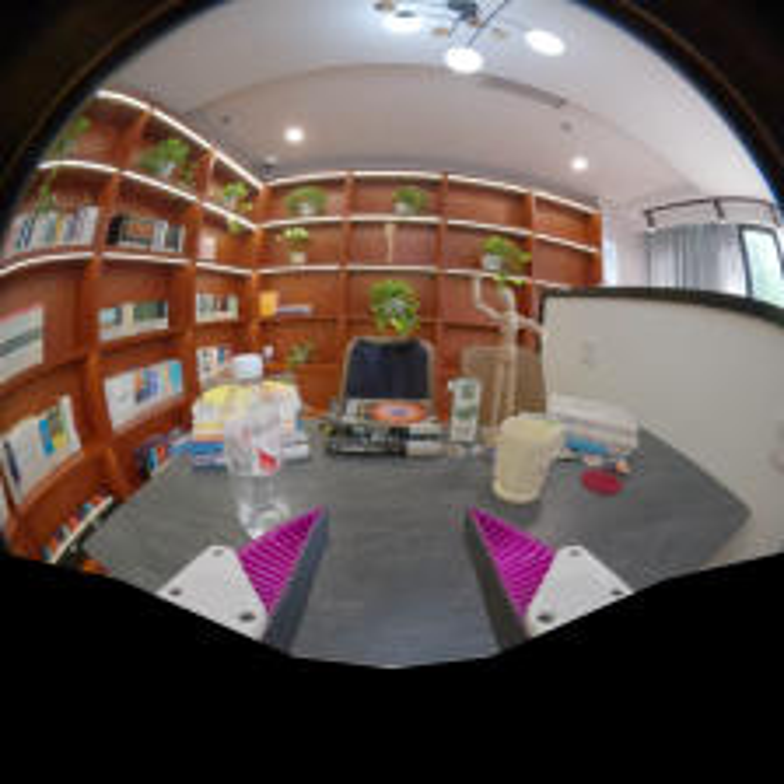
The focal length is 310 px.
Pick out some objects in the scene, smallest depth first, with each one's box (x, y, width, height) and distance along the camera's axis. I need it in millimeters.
1. clear plastic water bottle: [224, 354, 66, 185]; 278 mm
2. cream ceramic mug: [494, 416, 73, 88]; 392 mm
3. dark red round coaster: [581, 469, 39, 25]; 451 mm
4. wooden mannequin figure: [472, 273, 74, 171]; 568 mm
5. chair: [462, 346, 84, 78]; 1206 mm
6. chair: [340, 336, 98, 70]; 1232 mm
7. green potted plant: [220, 182, 28, 28]; 1820 mm
8. green potted plant: [284, 186, 42, 31]; 2168 mm
9. green potted plant: [392, 186, 35, 31]; 2177 mm
10. green potted plant: [276, 228, 36, 34]; 2284 mm
11. green potted plant: [368, 280, 52, 60]; 2363 mm
12. wooden bookshelf: [0, 94, 602, 466]; 2523 mm

